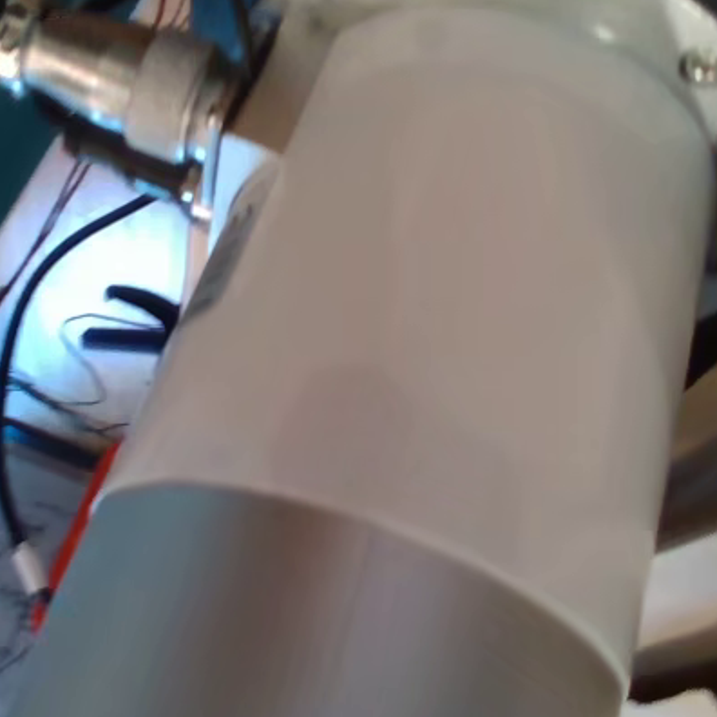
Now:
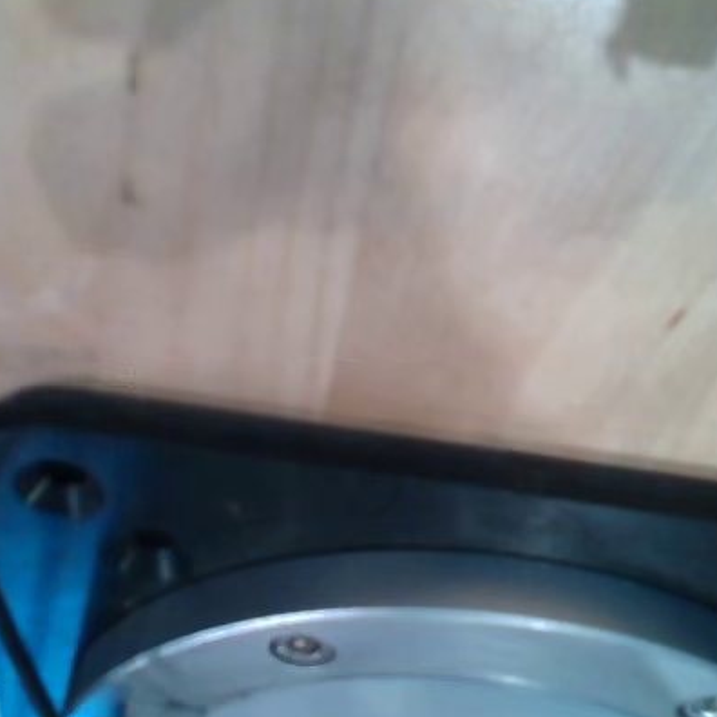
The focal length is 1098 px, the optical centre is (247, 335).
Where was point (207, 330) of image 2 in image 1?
out of view
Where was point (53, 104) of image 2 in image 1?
out of view
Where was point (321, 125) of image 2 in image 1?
out of view
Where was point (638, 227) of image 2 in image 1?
out of view
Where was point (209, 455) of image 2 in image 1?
out of view
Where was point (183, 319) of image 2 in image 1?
out of view
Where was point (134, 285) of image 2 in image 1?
out of view
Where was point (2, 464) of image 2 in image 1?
out of view
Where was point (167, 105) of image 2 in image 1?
out of view
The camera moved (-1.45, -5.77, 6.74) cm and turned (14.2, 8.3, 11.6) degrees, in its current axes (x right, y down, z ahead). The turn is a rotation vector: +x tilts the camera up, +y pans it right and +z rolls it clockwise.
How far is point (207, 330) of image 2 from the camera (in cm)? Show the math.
Same point in image 1: out of view, so can't triangulate
Depth by eye ≈ 12.3 cm
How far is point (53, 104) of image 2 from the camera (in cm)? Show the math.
Same point in image 1: out of view, so can't triangulate
Depth by eye ≈ 10.5 cm
